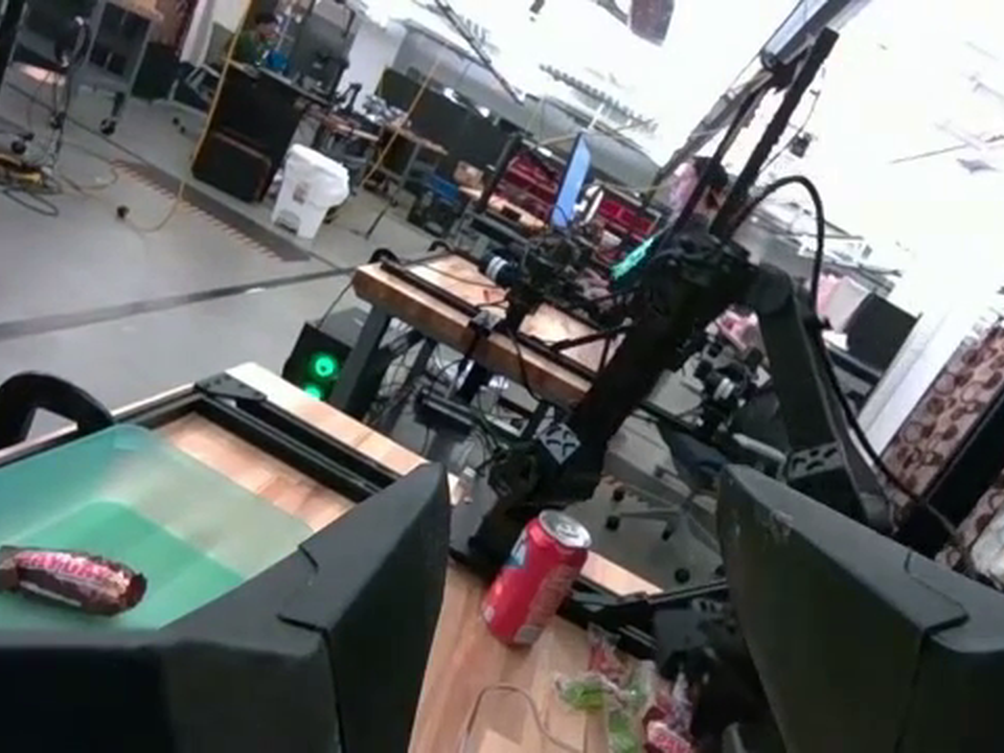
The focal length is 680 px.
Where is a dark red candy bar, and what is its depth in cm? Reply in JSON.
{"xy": [80, 582], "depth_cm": 44.0}
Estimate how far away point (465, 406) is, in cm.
285.5
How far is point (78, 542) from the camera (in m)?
0.502
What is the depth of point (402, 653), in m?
0.077
